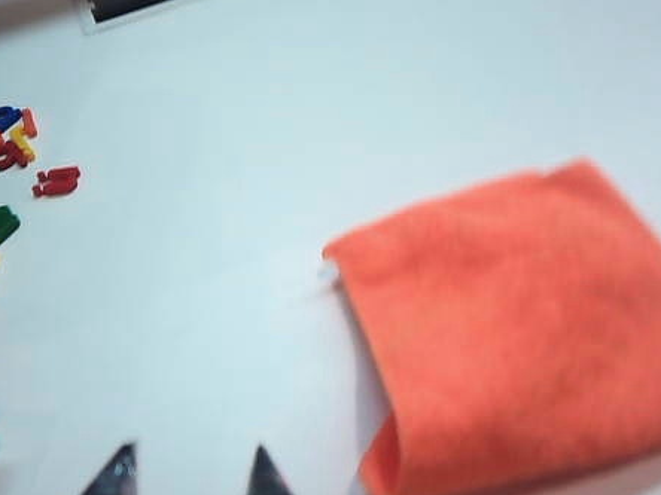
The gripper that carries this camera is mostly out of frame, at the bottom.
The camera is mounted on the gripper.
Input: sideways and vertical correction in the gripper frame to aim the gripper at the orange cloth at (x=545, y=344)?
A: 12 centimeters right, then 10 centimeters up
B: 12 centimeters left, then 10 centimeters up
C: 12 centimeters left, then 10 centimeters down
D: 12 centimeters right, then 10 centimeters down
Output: D: 12 centimeters right, then 10 centimeters down
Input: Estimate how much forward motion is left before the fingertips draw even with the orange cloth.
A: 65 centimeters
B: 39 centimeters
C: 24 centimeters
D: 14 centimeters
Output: D: 14 centimeters
